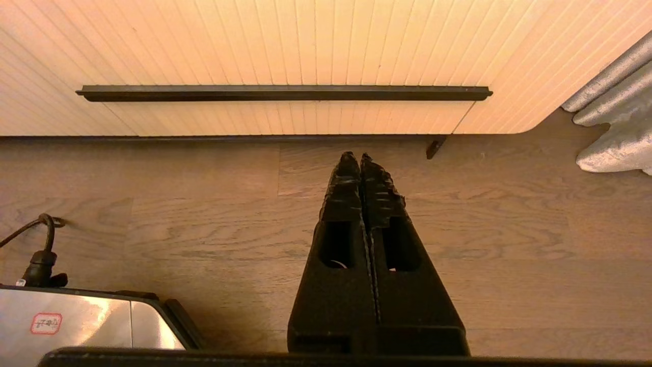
> What distance is the surface at (540, 34) from the camera at, in inches?
Roughly 14.9 in.
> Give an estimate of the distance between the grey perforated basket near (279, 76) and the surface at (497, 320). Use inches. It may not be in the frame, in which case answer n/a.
n/a
> Give the pixel coordinates of the curtain. It may not be in the frame, in which case answer n/a.
(626, 139)
